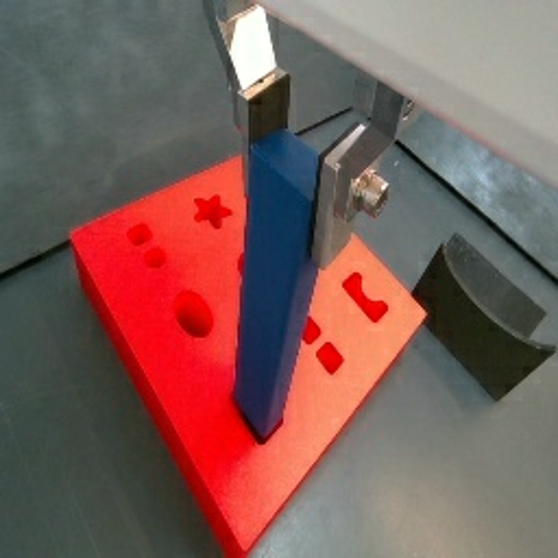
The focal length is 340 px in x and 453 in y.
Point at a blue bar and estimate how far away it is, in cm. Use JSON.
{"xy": [280, 273], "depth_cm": 14.6}
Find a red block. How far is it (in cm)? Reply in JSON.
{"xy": [162, 271], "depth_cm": 28.2}
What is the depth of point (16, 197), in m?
0.300
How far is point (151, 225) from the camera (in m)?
0.304
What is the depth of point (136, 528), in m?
0.231
